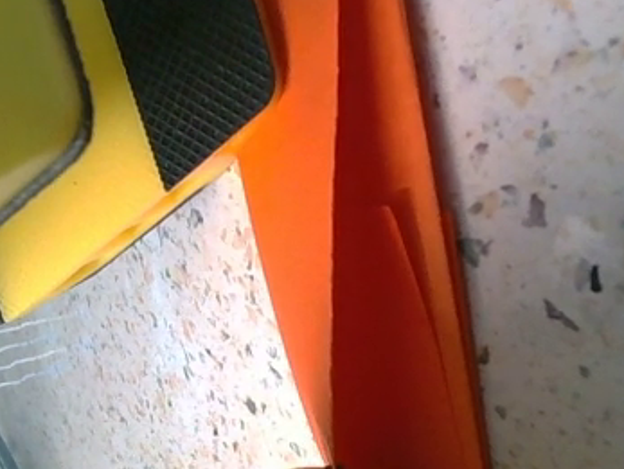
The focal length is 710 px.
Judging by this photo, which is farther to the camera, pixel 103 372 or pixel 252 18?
pixel 103 372

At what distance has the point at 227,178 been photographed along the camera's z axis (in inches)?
4.68

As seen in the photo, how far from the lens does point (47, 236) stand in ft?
0.334

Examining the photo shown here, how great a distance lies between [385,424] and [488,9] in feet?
0.162

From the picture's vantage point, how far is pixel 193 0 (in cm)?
8.6

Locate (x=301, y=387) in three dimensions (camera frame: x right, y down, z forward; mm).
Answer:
(-2, 24, 108)

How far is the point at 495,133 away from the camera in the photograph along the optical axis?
6.8 cm

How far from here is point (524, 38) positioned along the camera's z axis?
0.063m

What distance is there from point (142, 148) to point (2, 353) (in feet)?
1.240

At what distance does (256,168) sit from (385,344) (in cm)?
3.2

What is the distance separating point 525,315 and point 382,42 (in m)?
0.032

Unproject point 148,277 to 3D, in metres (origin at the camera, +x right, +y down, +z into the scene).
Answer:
(-0.038, 0.010, 0.166)

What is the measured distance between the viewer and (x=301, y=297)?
0.098 metres

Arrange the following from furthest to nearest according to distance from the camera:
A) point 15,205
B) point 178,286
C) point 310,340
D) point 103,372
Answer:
point 103,372, point 178,286, point 310,340, point 15,205

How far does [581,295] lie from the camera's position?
6.4 centimetres

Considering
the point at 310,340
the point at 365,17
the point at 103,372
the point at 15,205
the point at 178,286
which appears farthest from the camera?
the point at 103,372

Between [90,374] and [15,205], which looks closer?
[15,205]

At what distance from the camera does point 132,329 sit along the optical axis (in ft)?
0.608

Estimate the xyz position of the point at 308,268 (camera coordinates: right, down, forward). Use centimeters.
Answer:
(0.0, 0.5, 9.4)

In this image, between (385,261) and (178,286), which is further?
(178,286)

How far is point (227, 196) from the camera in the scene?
0.396 ft

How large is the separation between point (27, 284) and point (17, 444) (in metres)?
0.415

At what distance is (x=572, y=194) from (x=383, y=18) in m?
0.027
